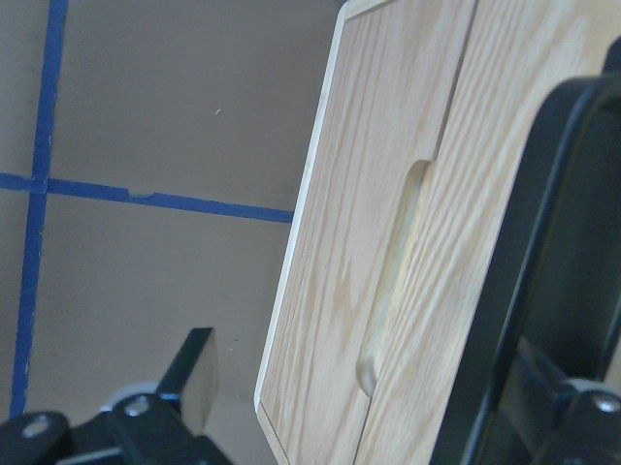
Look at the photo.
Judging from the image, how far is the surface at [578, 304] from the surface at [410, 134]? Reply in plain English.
approx 12.5 centimetres
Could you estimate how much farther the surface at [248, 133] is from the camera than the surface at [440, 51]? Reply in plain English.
It's 12.0 centimetres farther away.
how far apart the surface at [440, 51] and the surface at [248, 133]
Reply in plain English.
Somewhere around 16.3 centimetres.
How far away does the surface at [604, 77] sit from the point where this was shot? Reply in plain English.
Maybe 11.8 centimetres.
